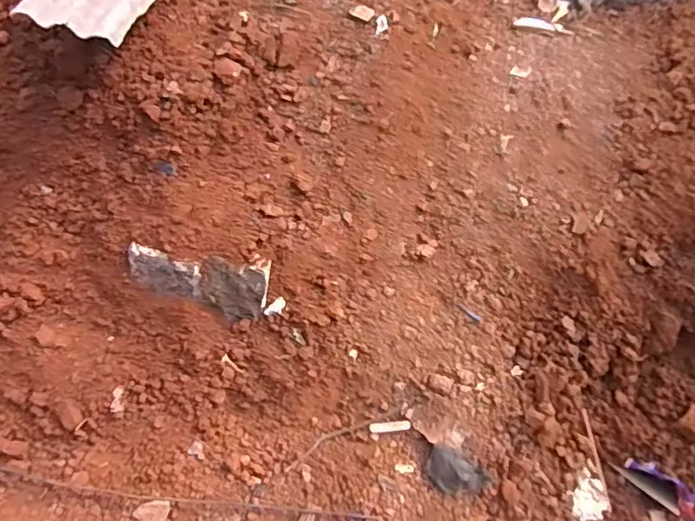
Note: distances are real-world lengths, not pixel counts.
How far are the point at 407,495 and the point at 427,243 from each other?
2.126 feet

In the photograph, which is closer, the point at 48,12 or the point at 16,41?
the point at 48,12

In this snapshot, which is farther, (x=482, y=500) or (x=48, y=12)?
(x=482, y=500)

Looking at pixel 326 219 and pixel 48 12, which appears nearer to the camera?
pixel 48 12

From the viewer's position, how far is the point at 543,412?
57.31 inches

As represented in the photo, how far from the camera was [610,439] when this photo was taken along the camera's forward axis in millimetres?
1461

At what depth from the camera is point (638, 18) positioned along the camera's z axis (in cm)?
176.4

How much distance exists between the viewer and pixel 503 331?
1.51 m

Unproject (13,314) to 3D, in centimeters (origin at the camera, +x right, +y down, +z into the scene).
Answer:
(-87.3, 14.1, 136.9)

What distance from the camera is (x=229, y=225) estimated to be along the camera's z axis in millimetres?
1383

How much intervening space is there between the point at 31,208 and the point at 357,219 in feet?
2.84

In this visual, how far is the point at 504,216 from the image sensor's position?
155.8cm

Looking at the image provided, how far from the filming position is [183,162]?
136.7cm

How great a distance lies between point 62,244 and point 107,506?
683 mm

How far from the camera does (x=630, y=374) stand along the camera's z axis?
1.46m

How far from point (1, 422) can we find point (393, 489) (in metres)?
1.03

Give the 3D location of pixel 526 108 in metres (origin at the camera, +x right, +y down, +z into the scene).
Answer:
(0.490, -0.423, 1.621)

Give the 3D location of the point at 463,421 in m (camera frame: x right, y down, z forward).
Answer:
(0.291, 0.411, 1.453)

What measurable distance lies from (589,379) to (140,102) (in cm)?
132.1

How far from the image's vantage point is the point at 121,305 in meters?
1.41

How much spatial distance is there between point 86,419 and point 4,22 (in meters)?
1.05
